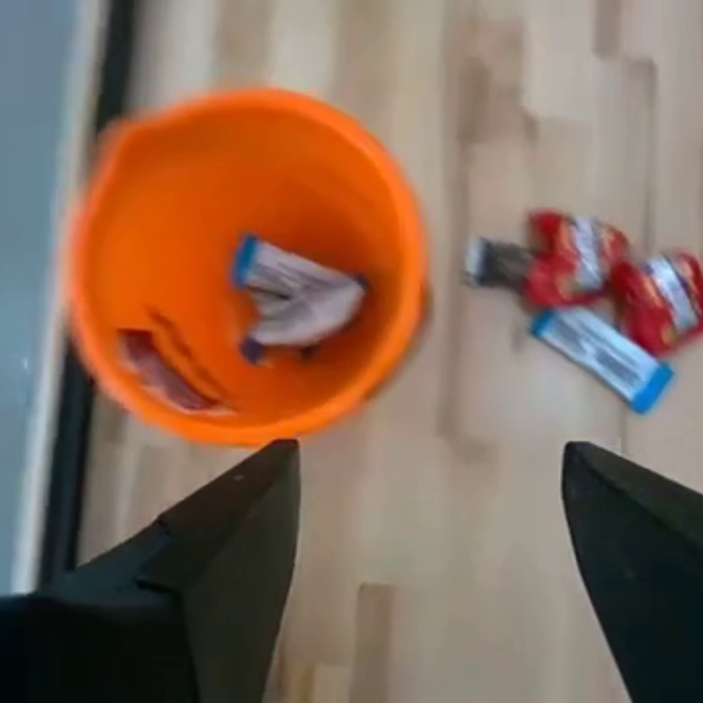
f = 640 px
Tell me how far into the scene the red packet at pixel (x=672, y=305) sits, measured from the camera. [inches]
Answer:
I'd say 15.4 inches.
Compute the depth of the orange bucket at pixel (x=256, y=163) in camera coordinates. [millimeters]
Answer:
Roughly 333 millimeters.
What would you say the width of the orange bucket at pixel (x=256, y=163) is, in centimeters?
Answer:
Just about 16.4 centimeters.
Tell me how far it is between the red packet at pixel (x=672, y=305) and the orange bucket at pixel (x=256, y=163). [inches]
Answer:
I get 10.4 inches.
